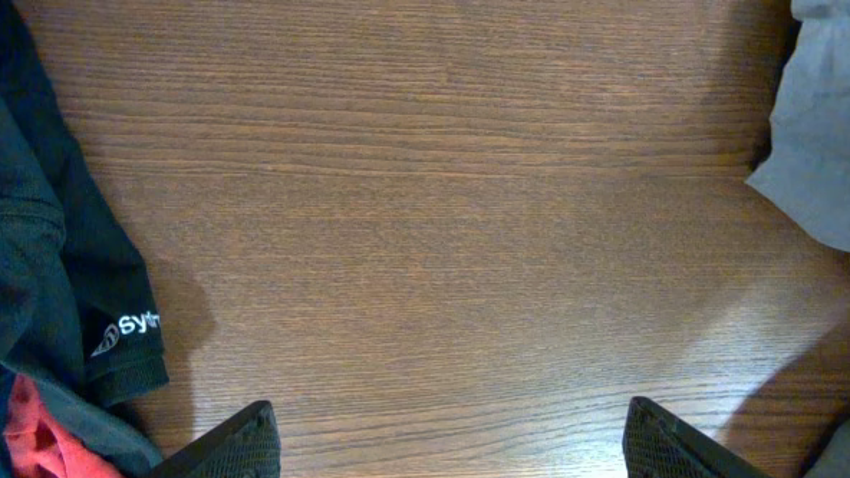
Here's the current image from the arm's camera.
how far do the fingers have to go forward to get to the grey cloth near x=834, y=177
Roughly 20.4 cm.
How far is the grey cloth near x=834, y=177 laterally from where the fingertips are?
Looks like 23.2 cm to the right.
